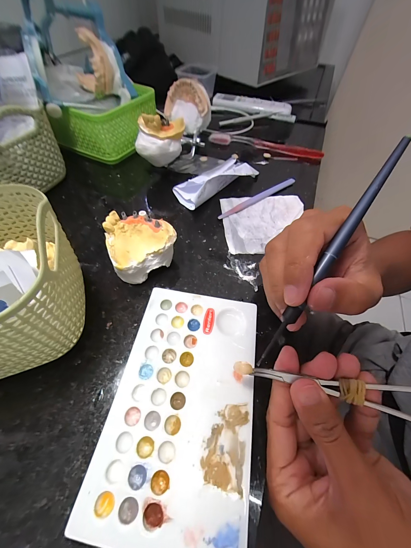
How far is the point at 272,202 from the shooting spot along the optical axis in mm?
292

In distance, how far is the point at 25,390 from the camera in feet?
0.527

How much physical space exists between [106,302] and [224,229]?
15.0 centimetres

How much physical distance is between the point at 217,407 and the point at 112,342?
9.7 centimetres

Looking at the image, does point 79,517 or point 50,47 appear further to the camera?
point 50,47

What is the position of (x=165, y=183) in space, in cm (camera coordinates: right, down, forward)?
(-6.3, -14.1, 34.7)

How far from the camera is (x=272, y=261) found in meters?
0.144

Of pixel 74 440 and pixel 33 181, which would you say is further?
pixel 33 181

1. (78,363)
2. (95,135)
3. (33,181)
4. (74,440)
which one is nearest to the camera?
(74,440)

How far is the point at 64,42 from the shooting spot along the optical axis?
44.5cm

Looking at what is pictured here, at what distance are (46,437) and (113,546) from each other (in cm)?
7.3

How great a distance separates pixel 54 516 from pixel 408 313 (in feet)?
1.913

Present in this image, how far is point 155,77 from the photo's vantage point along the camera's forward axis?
0.567 metres

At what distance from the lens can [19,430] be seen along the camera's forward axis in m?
0.146

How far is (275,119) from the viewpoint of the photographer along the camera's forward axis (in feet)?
1.528

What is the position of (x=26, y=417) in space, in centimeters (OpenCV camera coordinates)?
(-12.1, 9.7, 15.1)

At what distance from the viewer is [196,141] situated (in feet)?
1.049

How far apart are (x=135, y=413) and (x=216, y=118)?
553mm

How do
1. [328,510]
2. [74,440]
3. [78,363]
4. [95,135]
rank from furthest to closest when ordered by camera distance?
[95,135] → [78,363] → [74,440] → [328,510]

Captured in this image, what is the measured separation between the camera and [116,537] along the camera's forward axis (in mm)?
115

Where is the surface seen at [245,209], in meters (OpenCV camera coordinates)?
(0.051, -0.082, 0.283)

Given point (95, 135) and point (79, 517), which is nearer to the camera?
point (79, 517)

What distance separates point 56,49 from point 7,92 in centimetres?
33.3
